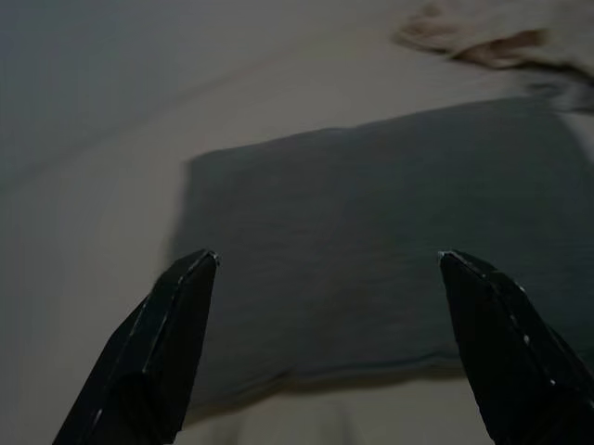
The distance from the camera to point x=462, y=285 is 10 cm.
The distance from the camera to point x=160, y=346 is 7 cm.
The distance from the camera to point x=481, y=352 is 9 cm.
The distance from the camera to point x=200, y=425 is 25 cm.
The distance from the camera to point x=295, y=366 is 25 cm.
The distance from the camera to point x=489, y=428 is 8 cm.
